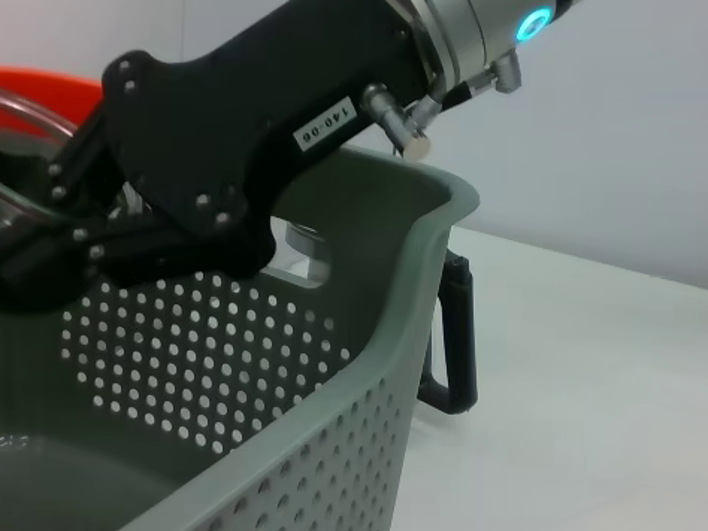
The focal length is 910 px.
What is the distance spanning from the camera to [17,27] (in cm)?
45.3

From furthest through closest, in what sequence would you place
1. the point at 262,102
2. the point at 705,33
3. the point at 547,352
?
1. the point at 705,33
2. the point at 547,352
3. the point at 262,102

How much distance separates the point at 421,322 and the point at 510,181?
63.0 centimetres

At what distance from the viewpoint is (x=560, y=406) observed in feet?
1.907

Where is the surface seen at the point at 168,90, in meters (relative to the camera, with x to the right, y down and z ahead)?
(-0.057, -0.054, 0.282)

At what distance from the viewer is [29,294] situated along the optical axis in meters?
0.294

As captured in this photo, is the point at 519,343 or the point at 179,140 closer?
the point at 179,140

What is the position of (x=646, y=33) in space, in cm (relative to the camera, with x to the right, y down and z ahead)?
(26.0, -20.7, 81.5)

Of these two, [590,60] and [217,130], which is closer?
[217,130]

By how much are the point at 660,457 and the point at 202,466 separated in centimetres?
27.4

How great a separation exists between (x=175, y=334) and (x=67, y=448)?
93 mm

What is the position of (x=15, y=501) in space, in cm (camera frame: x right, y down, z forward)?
(-15.7, 11.0, 42.6)

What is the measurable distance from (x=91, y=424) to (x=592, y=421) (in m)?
0.300

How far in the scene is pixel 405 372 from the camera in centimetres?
30.5

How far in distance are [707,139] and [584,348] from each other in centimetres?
27.5

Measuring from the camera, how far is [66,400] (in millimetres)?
455

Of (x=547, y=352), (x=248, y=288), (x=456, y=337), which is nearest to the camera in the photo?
(x=248, y=288)

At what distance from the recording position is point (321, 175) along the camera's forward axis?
1.196 feet

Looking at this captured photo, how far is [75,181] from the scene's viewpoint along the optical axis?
296 mm

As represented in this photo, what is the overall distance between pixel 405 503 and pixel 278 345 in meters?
0.126

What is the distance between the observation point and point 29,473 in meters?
0.445

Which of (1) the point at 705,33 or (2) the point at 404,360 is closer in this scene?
(2) the point at 404,360

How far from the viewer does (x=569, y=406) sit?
22.94 inches
